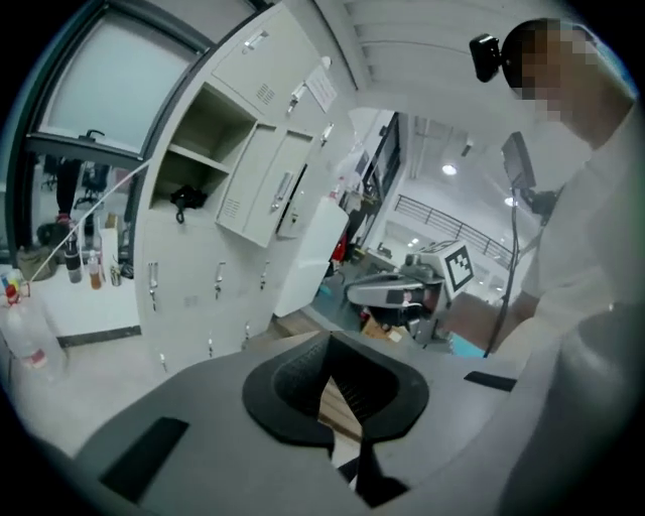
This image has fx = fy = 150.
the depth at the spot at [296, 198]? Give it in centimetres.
Maybe 80.2 cm.
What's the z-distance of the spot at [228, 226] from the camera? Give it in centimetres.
The camera is 50.6 cm from the spot at [228, 226].
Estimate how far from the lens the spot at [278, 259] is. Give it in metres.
Its depth is about 0.958 m.
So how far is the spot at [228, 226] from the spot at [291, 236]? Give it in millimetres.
That's roughly 448 mm.
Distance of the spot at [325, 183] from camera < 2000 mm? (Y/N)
Y
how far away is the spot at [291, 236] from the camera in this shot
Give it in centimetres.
Roughly 92.6 cm.
